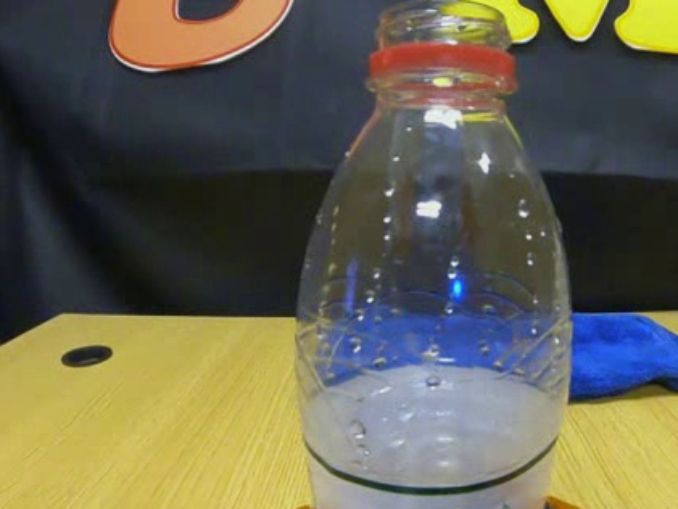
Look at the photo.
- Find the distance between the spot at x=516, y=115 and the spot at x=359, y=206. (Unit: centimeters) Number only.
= 45
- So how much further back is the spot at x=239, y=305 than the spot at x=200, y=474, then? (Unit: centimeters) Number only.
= 33
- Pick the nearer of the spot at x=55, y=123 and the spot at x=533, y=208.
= spot at x=533, y=208
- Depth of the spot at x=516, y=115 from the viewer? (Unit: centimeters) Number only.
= 48
